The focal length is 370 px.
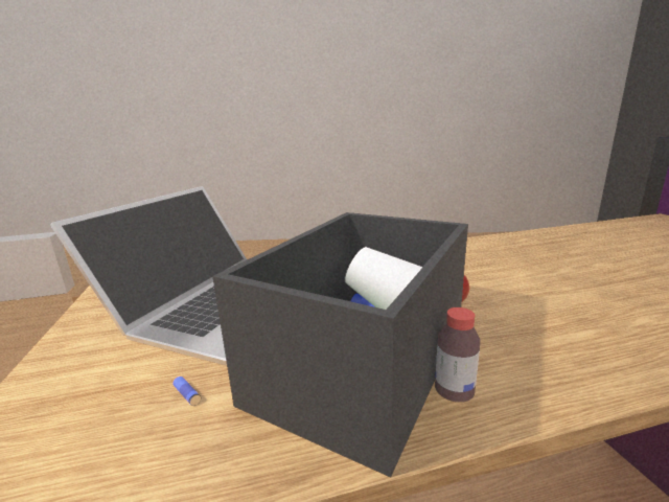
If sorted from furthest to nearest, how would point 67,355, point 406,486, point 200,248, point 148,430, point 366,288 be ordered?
point 200,248 → point 67,355 → point 366,288 → point 148,430 → point 406,486

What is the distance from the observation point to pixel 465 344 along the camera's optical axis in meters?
0.410

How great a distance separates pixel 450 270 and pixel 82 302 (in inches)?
27.45

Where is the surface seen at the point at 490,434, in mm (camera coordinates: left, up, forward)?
(-165, -194, 388)

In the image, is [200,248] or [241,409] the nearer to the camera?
[241,409]

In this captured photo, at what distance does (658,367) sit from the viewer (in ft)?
1.569

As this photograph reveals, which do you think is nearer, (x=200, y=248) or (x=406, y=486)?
(x=406, y=486)

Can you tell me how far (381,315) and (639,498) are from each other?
1583 mm

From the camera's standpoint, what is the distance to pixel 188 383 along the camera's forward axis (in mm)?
468

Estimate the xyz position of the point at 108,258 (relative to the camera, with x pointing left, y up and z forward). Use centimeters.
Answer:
(37.6, -1.3, 61.1)

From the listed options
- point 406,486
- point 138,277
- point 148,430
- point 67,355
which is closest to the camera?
point 406,486

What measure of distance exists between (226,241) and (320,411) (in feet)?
1.835

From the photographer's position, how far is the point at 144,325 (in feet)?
1.989

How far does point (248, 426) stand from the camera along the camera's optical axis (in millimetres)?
412

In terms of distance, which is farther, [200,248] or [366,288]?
[200,248]

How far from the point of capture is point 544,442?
38.4 centimetres

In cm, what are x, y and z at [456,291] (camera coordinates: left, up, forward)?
(-17.2, -5.7, 52.0)

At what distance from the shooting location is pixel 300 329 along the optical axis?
13.56 inches

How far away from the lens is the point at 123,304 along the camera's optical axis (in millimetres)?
601

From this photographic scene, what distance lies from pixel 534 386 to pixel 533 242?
60.6 centimetres

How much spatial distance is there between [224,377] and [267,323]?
18.0cm

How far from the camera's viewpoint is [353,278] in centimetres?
52.2

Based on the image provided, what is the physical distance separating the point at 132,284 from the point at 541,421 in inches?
24.65
